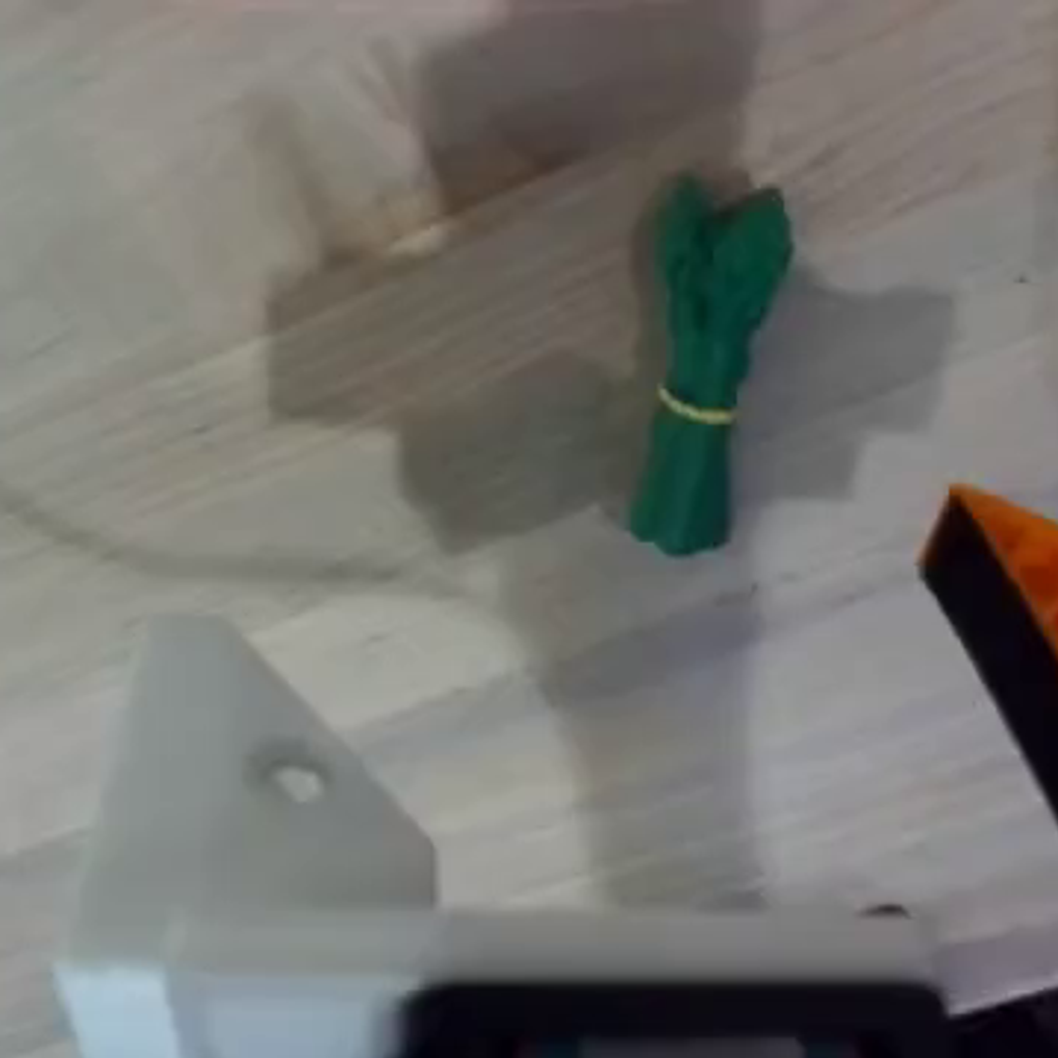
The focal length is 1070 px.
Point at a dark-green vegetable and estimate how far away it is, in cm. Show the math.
Position in the image: (708, 372)
Edge pixels: (698, 551), (723, 201)
Size in pixels = √((723 − 698)² + (551 − 201)²) = 351 px
Actual size ≈ 9.0 cm
Depth = focal length × actual size / size in pixels = 1070 × 9.0 / 351 = 27.4 cm
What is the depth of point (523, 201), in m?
0.278
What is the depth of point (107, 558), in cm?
31.3
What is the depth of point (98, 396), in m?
0.296
